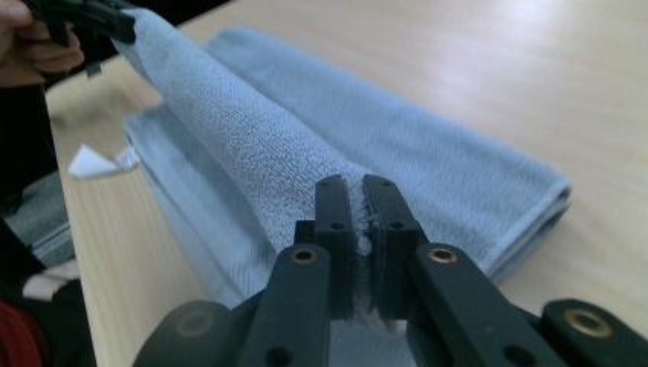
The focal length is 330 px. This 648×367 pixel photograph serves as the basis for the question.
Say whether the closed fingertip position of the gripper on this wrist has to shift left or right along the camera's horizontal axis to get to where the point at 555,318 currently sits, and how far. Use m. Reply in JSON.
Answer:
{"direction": "right", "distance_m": 0.029}

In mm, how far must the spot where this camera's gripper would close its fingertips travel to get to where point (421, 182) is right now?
105

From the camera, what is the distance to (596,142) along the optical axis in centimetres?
21.8

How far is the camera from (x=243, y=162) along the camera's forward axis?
0.558ft

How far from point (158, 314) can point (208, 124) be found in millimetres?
120

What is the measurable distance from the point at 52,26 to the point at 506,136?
392 millimetres

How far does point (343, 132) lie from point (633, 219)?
17.8 centimetres

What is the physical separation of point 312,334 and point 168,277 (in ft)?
0.658

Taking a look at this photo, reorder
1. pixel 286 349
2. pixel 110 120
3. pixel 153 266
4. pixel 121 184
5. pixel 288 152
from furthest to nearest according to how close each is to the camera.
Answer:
pixel 110 120 > pixel 121 184 > pixel 153 266 > pixel 288 152 > pixel 286 349

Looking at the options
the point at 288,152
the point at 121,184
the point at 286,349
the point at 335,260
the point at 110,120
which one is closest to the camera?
the point at 286,349

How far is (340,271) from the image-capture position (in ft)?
0.252

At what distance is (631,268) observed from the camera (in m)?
0.164

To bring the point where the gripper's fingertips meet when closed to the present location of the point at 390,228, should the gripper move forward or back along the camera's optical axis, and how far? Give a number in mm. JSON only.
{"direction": "back", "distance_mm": 35}

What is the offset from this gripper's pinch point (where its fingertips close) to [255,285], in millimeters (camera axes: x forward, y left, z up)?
(77, 47, -52)

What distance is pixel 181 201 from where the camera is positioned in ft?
0.836

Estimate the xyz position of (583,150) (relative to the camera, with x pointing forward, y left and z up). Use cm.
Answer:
(21.7, -17.1, 2.1)

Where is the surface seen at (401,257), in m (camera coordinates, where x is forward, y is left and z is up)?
(0.078, -0.018, -0.017)

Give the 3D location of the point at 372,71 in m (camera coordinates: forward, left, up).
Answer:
(0.333, -0.049, 0.112)

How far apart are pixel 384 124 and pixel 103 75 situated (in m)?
0.456

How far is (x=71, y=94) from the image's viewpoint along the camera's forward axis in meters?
0.465

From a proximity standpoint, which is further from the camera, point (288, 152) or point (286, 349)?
point (288, 152)

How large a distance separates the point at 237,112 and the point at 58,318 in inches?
10.71

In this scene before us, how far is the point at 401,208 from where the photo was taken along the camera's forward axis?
0.286 feet

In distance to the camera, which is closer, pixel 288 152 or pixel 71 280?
pixel 288 152

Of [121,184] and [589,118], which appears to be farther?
[121,184]

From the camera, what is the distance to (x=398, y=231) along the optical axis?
0.253ft

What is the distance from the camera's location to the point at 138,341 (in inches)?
7.60
